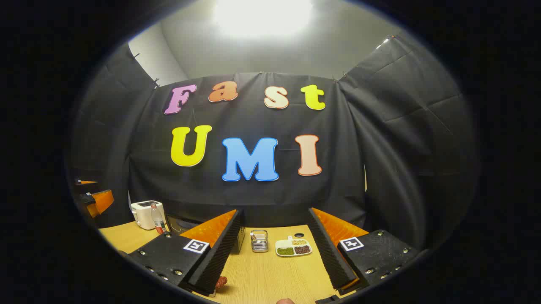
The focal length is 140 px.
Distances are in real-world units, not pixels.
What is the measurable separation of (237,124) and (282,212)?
0.720 meters

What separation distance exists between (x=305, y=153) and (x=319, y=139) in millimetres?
157

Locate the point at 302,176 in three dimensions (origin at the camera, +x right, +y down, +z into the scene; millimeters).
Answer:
(194, 152, 841)

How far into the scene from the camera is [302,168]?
853 millimetres

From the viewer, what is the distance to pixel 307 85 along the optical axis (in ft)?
3.421

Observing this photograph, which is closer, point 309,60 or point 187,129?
point 187,129

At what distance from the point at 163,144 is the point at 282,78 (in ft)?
3.898

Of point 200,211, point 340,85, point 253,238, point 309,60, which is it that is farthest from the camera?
point 309,60

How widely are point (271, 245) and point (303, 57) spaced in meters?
2.632

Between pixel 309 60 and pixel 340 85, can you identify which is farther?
pixel 309 60

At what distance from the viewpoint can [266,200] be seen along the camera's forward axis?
0.798 m

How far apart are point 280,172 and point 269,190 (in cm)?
14.1

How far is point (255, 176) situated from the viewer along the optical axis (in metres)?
0.828

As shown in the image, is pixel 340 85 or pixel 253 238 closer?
pixel 253 238

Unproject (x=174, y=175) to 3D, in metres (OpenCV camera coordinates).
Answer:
(-0.701, 0.170, 0.794)

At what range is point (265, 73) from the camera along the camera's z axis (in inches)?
41.43

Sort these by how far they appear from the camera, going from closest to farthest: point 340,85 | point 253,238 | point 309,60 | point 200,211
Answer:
point 253,238 < point 200,211 < point 340,85 < point 309,60

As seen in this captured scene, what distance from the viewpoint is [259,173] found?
2.728 feet

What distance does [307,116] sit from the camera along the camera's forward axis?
37.42 inches

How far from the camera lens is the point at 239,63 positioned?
6.114 feet

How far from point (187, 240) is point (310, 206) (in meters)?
0.846

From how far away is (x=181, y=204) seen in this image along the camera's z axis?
2.491 ft

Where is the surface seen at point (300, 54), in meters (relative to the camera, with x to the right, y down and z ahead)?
(0.458, -1.857, 1.615)
